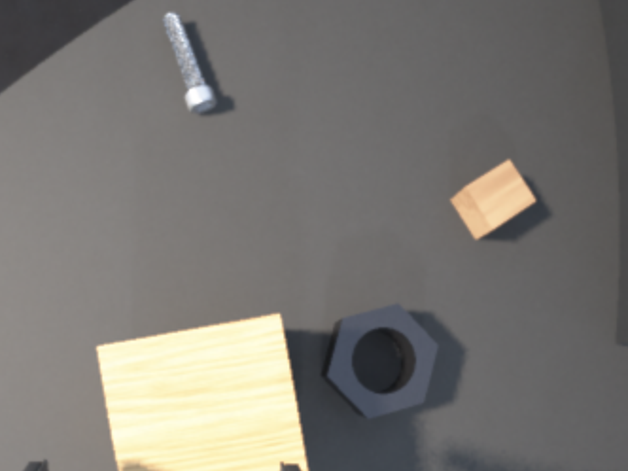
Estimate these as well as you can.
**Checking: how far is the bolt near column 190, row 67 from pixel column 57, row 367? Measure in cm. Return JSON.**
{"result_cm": 14.0}

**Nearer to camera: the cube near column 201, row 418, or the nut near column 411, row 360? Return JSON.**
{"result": "cube"}

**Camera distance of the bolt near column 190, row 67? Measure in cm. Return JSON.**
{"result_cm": 24.3}

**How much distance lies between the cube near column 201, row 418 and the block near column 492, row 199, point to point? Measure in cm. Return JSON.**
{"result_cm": 14.6}

